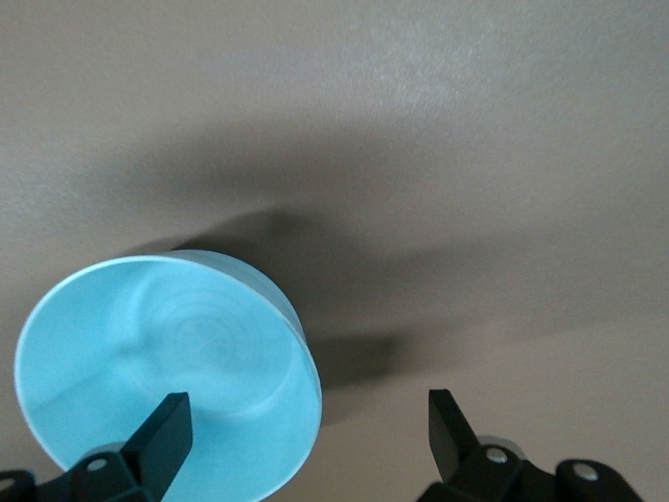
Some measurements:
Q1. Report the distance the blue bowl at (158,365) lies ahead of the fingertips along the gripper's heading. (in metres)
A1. Approximately 0.043 metres

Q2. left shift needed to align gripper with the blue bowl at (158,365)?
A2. Yes

